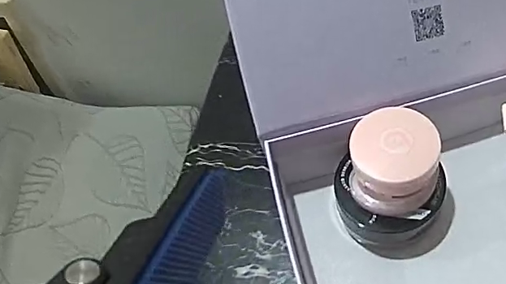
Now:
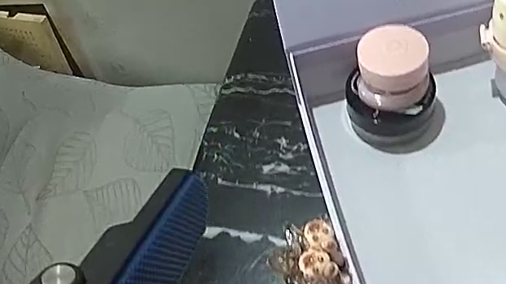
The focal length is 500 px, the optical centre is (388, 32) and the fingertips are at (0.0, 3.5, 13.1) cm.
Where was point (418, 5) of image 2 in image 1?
[426, 78]
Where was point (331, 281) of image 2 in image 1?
out of view
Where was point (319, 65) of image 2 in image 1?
[301, 150]
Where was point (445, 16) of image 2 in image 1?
[459, 90]
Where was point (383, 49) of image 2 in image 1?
[383, 143]
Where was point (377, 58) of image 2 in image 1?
[375, 156]
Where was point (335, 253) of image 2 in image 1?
out of view
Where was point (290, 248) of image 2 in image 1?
out of view
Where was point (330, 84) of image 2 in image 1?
[315, 168]
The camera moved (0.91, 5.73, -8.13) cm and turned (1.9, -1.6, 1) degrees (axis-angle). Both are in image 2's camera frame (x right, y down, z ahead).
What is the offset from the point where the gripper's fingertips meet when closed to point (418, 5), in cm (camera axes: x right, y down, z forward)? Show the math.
Match in image 1: (426, 78)
Lens distortion: small
Without the rotation = (426, 78) rotated by (-1.9, 1.6, -1) degrees = (441, 94)
Parallax in y = 94 − 5 = 89 px
Pixels from centre = 94 − 32 = 62 px
Depth = (focal length × move down − pixels from centre × move ahead) ÷ parallax = (500 × 5.73 − 62 × (-8.13)) ÷ 89 = (2865 − (-504.06)) ÷ 89 = 3369.06 ÷ 89 = 37.9 cm
Right of the camera = (x − centre x) × depth ÷ focal length = (418 − 388) × 37.9 ÷ 500 = 2.3 cm
Down from the camera = (y − centre y) × depth ÷ focal length = (5 − 32) × 37.9 ÷ 500 = -2.0 cm
Offset = (right, down, depth) − fingertips = (2.3, -2.0, 37.9) − (0.0, 3.5, 13.1) = (2.3, -5.5, 24.8) cm
If I closed now, would that point be between the fingertips? no
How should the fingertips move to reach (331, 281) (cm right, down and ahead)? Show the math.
Match in image 1: out of view, so can't triangulate
Estimated depth ≈ 25.9 cm
Right of the camera ≈ -3.2 cm
Down from the camera ≈ 14.2 cm
Offset = (right, down, depth) − fingertips = (-3.2, 14.2, 25.9) − (0.0, 3.5, 13.1) = (-3.2, 10.7, 12.8) cm
If I closed now, would that point be between the fingertips? no
